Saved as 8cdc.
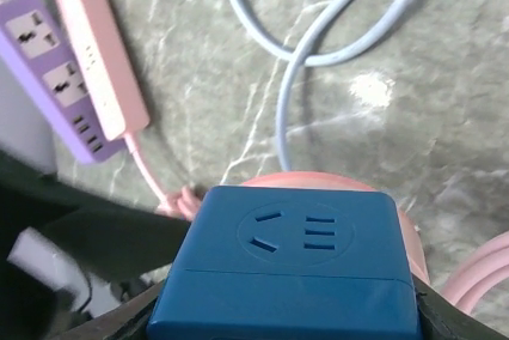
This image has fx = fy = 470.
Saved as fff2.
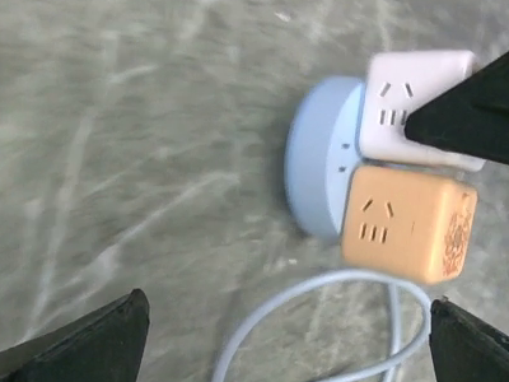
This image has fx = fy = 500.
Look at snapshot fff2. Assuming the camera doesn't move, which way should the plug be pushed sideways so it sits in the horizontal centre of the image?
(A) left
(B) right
A

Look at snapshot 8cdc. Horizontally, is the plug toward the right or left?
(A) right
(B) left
B

